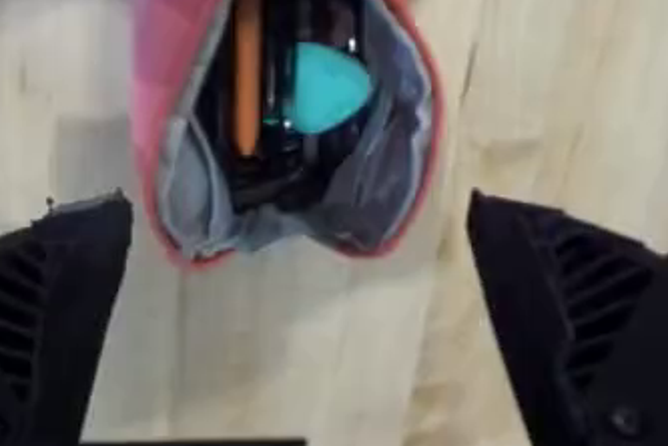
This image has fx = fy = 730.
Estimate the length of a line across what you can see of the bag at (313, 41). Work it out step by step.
Real size ≈ 10.3 cm
Opposite edges: (136, 37), (424, 45)
Size in pixels = √((424 - 136)² + (45 - 37)²) = 288 px
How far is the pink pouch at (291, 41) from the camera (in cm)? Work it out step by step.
Real size ≈ 10.3 cm
Opposite edges: (136, 38), (427, 44)
Size in pixels = √((427 - 136)² + (44 - 38)²) = 291 px
Depth = focal length · real size / size in pixels = 730 · 10.3 / 291 = 25.8 cm
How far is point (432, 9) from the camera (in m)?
0.348
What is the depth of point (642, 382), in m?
0.117
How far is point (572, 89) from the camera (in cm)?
37.1
